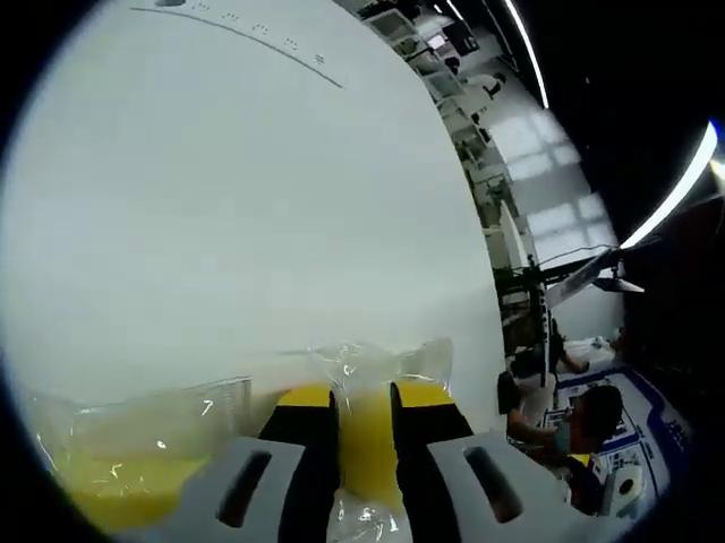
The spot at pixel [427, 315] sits 223 mm from the camera.
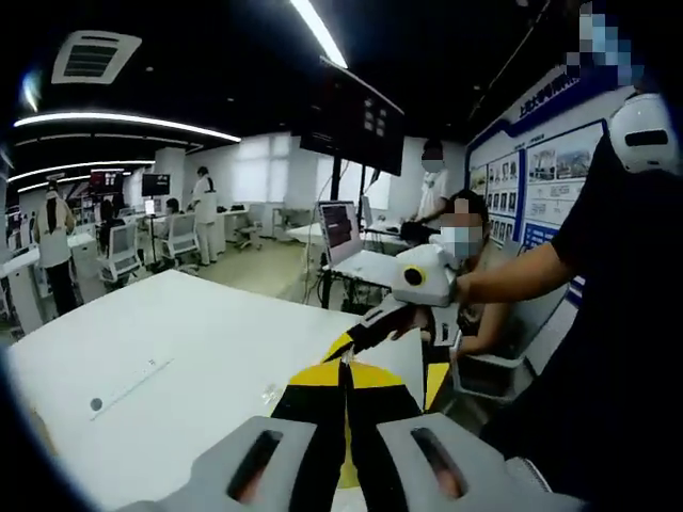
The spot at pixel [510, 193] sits 1976 mm from the camera.
